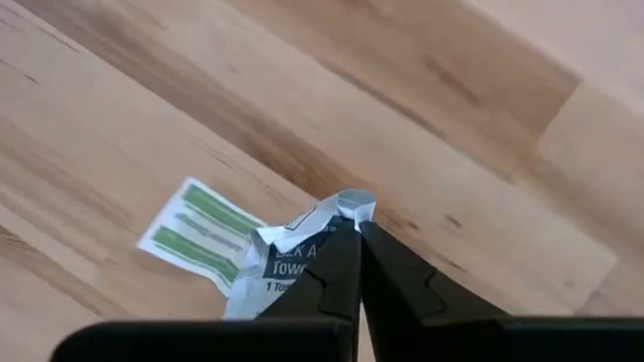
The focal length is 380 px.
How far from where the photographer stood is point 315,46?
0.14 m

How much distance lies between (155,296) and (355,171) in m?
0.10

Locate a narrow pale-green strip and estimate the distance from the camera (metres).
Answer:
(198, 235), 0.159 metres

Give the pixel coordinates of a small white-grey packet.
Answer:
(284, 257)

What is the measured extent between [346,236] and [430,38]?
0.274 feet

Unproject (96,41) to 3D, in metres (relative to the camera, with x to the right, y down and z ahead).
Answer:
(-0.091, -0.056, 0.153)

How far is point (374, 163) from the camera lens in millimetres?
144

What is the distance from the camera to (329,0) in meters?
0.14

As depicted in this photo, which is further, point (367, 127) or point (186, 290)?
point (186, 290)

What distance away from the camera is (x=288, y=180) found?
5.91 inches

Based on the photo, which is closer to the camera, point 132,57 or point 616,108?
point 616,108

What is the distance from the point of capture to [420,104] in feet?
0.45

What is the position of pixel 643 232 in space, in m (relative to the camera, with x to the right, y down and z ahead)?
(0.115, 0.018, 0.134)

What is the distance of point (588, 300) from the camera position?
14.0 centimetres

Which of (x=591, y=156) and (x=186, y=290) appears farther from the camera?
(x=186, y=290)

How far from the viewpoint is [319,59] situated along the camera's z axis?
0.463 feet

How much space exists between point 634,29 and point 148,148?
0.18m

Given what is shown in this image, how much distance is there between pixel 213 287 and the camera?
16.2cm

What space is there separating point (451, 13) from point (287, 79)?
0.209 feet
